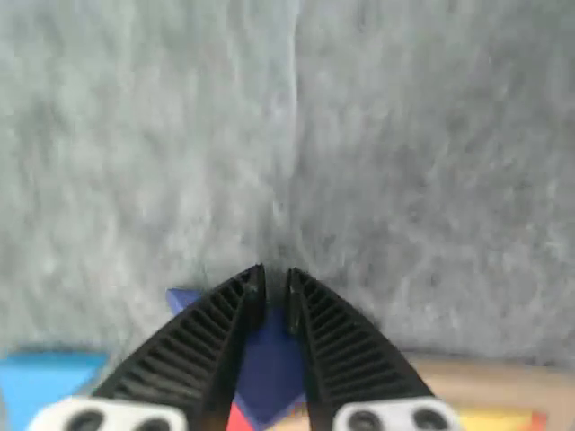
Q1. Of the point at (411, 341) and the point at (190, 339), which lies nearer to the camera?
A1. The point at (190, 339)

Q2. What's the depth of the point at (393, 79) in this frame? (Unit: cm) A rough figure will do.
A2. 11 cm

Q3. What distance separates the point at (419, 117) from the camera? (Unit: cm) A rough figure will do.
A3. 11 cm

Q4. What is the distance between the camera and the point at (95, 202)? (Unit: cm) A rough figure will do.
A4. 12 cm

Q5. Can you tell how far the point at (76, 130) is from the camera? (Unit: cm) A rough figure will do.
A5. 12 cm

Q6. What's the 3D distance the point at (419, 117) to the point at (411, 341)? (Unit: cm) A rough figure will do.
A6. 7 cm

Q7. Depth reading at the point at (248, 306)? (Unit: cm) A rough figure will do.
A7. 11 cm

